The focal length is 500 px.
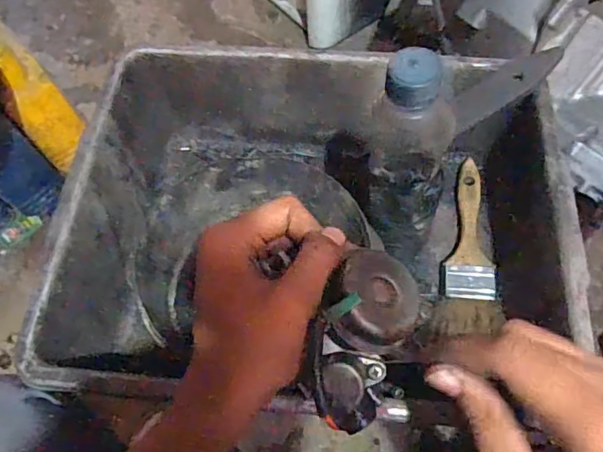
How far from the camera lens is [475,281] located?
45.8cm

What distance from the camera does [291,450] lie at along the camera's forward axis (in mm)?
745

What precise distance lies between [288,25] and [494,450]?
1.140 metres

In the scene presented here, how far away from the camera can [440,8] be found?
699 mm

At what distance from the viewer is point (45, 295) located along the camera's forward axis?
353 millimetres

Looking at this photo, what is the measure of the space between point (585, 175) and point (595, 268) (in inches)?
15.63

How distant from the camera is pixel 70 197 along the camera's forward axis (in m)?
0.388

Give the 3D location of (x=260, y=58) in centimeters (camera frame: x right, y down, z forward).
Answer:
(-3.7, -15.1, 45.5)

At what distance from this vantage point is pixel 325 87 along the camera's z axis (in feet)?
1.546

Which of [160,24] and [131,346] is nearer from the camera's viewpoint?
[131,346]

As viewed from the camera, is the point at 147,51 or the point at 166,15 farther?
the point at 166,15

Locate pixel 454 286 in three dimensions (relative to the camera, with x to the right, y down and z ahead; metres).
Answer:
(0.141, 0.055, 0.463)

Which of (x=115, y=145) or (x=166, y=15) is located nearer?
(x=115, y=145)

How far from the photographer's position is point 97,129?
41.4cm

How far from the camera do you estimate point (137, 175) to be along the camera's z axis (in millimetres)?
481

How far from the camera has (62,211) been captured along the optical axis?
382mm

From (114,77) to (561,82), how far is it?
494 mm

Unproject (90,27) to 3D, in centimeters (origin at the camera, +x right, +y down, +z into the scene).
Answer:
(-48.7, -45.8, 117.0)

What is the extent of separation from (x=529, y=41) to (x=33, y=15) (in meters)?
1.120

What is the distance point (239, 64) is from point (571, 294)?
33.4cm

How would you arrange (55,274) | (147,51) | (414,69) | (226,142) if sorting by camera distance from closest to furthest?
(414,69) → (55,274) → (147,51) → (226,142)

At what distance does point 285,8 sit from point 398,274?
1053 millimetres

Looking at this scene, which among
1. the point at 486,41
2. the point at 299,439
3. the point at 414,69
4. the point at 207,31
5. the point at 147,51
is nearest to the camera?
the point at 414,69
